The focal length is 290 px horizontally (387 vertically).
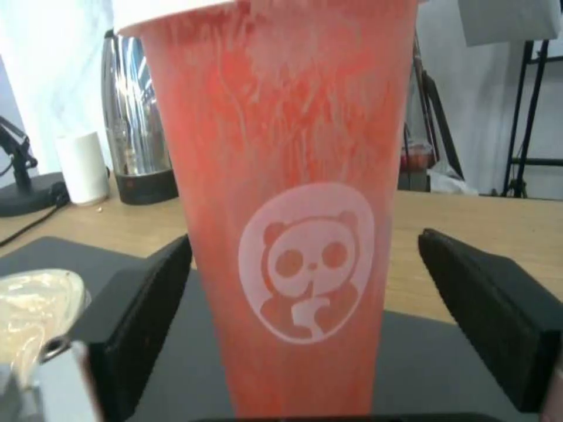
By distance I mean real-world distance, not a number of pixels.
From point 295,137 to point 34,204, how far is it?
2.211ft

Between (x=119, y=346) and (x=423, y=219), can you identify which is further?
(x=423, y=219)

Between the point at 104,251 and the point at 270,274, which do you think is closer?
the point at 270,274

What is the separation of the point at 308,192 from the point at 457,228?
35.8cm

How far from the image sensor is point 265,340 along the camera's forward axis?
8.2 cm

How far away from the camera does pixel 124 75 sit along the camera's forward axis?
1.533ft

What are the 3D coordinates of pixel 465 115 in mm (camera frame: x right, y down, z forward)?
(1420, -564, 2203)

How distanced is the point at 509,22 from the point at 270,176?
151.5cm

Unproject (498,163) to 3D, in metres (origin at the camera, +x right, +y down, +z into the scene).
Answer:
(1.665, -0.277, 2.186)

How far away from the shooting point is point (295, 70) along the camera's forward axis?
2.22 inches

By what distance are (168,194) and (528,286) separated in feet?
1.721

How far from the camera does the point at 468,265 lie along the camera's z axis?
0.314ft

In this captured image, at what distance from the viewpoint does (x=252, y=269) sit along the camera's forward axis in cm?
7.4

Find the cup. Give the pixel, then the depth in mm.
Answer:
(292, 204), 67 mm

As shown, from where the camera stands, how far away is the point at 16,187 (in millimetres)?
576

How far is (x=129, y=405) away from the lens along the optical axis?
0.252 feet

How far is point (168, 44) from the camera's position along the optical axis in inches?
2.39

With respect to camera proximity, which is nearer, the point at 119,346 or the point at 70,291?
the point at 119,346
